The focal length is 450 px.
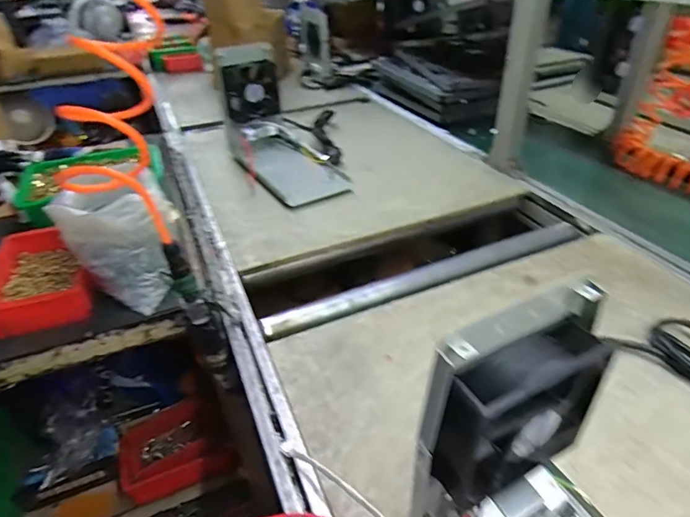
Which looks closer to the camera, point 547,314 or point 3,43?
point 547,314

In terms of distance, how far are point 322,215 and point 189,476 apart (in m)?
0.552

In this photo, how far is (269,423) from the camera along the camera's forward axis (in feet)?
1.693

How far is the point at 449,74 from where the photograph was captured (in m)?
1.188

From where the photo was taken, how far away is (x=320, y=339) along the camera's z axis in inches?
24.16

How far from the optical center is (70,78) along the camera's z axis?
5.255 ft

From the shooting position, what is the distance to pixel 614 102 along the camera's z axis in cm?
106.3

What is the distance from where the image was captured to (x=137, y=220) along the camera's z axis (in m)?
0.604

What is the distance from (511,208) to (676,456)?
1.910 ft

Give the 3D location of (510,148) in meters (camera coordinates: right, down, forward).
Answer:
(0.364, -0.243, 0.995)

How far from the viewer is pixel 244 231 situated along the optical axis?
84.4 cm

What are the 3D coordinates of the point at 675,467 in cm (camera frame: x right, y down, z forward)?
(32.9, 20.9, 45.0)

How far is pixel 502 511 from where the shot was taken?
0.351 metres

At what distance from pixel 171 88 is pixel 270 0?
1272 millimetres

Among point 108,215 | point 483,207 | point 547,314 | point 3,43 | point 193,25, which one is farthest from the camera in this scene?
point 193,25

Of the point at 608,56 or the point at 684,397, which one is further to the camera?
the point at 608,56

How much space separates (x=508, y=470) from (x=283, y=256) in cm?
52.9

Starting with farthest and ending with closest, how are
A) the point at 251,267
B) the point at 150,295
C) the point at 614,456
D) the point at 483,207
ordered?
the point at 483,207 → the point at 251,267 → the point at 150,295 → the point at 614,456

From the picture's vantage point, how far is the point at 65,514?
0.816 metres

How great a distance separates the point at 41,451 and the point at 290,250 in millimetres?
630

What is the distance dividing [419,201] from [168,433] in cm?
69.1

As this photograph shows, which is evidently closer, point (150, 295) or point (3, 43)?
point (150, 295)

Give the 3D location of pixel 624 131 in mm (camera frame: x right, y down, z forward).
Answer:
(653, -297, 1056)
